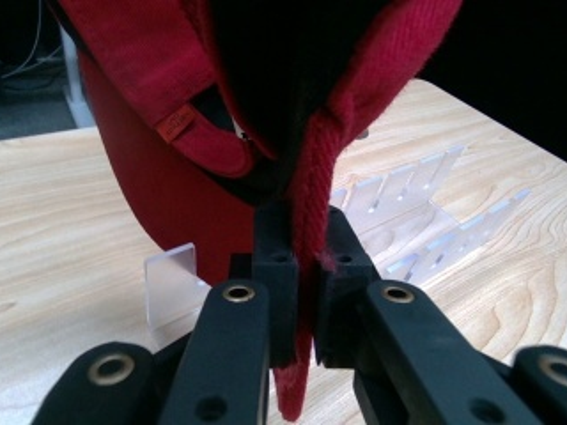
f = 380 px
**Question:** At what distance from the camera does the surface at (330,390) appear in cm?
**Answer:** Around 22.8 centimeters

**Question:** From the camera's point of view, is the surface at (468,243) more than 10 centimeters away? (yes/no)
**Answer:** Yes

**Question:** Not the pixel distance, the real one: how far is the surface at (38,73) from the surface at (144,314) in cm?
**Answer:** Around 177.3 centimeters

